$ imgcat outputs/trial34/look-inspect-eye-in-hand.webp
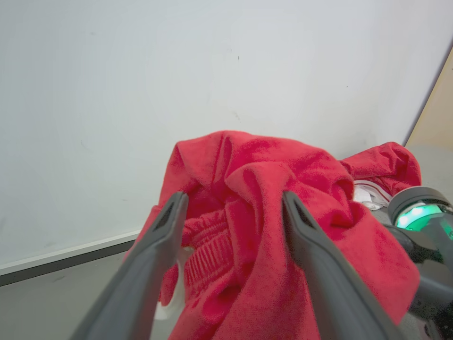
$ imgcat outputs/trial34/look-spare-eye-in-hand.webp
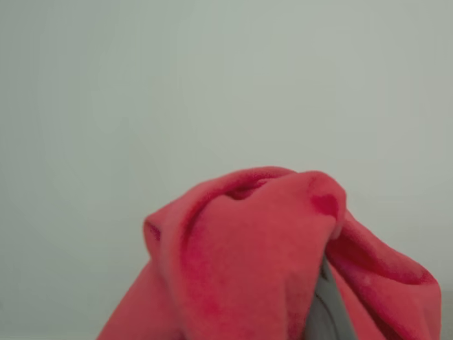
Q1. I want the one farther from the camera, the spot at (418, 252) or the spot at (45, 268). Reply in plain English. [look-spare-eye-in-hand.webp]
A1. The spot at (45, 268) sits farther back.

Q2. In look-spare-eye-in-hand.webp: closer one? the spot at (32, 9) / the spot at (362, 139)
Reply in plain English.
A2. The spot at (362, 139) is in front.

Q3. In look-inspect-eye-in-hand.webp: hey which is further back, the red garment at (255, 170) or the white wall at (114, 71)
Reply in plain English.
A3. The white wall is the farther one.

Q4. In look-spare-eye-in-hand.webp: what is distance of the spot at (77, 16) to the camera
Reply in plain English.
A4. The depth is 25.2 inches.

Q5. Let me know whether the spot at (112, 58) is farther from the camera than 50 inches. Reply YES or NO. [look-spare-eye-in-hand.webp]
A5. NO

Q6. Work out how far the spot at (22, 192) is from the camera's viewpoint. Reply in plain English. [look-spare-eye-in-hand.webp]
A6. It's 29.4 inches away.

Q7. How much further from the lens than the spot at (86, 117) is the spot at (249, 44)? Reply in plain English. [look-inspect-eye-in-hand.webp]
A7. Depth difference is 5.0 inches.

